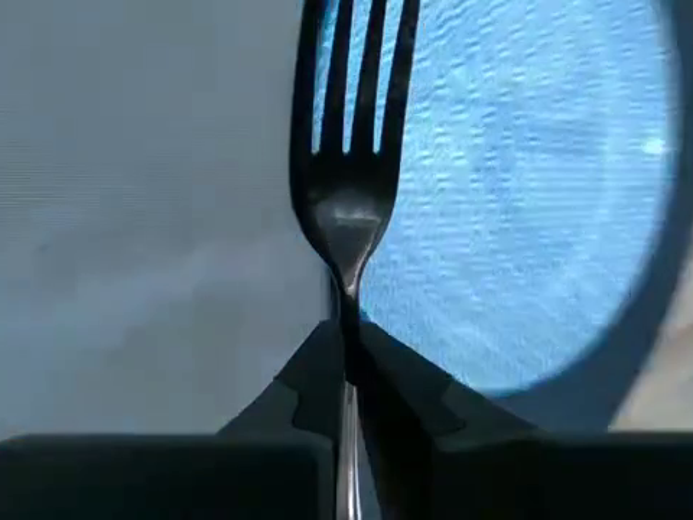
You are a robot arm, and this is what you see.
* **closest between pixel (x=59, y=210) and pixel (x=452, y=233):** pixel (x=59, y=210)
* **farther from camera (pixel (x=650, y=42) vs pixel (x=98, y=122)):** pixel (x=650, y=42)
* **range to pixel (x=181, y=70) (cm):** 13
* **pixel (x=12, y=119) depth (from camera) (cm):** 11
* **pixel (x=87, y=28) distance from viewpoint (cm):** 12
